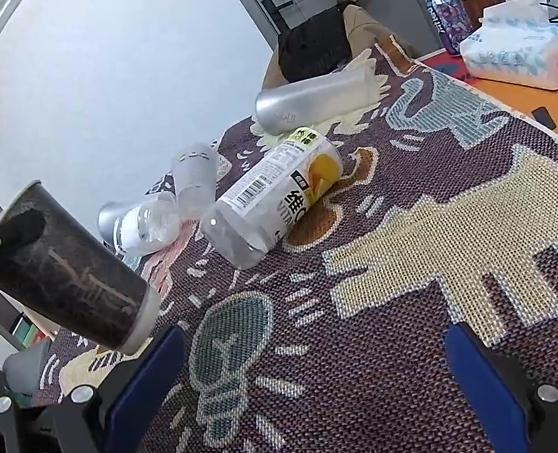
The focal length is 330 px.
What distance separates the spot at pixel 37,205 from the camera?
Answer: 16.7cm
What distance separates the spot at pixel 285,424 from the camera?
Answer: 15.3cm
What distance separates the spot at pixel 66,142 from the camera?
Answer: 191.6cm
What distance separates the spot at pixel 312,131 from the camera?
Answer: 29.0cm
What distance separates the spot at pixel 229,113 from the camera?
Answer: 186.1cm
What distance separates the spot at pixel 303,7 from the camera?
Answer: 149.6cm
